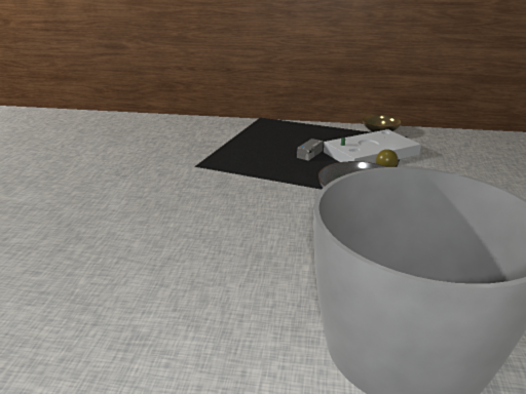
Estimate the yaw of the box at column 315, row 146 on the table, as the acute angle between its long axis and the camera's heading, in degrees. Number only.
33
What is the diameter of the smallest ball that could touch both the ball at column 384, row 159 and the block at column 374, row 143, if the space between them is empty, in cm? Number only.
0.8
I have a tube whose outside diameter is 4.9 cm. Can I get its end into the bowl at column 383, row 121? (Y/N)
Y
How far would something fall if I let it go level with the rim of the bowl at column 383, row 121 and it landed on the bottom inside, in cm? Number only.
2.1
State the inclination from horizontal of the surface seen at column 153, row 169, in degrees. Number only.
0
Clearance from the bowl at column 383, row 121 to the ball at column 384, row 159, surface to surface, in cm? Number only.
16.7
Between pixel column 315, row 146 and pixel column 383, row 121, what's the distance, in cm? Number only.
27.3
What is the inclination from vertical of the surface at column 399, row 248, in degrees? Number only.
9
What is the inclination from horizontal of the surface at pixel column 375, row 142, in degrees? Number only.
4
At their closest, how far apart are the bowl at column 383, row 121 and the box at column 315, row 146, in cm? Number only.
15.9
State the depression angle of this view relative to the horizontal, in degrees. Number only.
28
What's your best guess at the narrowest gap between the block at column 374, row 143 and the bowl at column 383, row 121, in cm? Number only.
1.0
